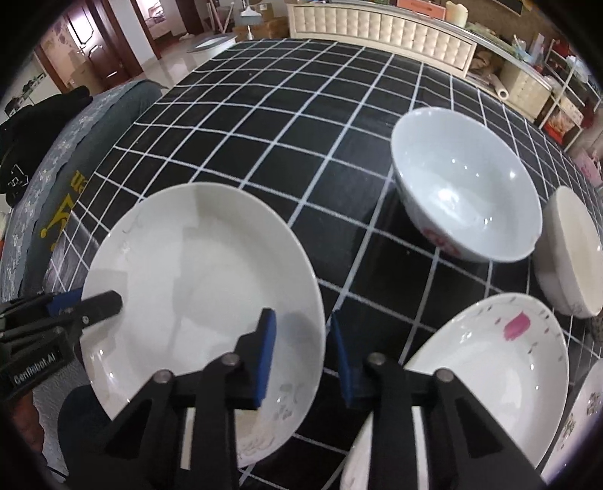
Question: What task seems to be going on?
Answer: Handling or sorting dishes

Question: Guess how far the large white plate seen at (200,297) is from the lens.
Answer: approx. 0.138 m

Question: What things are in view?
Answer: White plates and bowls on a table, a black gripper, and a cluttered room behind.

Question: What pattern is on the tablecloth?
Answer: It has a grid of white lines on black.

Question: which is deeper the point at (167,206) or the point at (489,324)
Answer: the point at (167,206)

